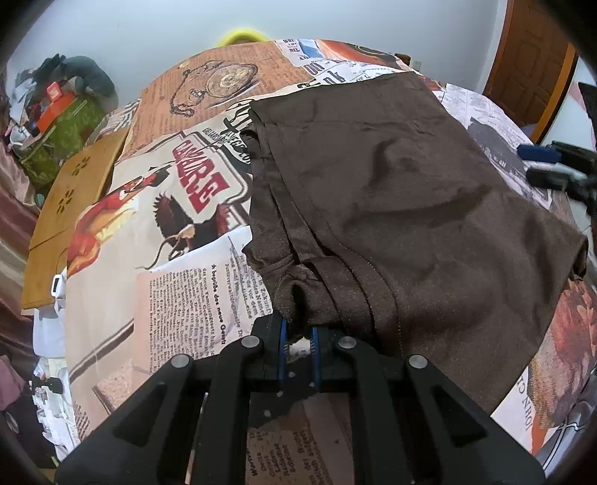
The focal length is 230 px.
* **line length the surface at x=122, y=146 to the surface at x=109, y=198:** 0.351 metres
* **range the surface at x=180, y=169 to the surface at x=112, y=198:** 0.112 metres
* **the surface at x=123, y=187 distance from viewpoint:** 0.240 metres
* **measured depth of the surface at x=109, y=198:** 0.218 metres
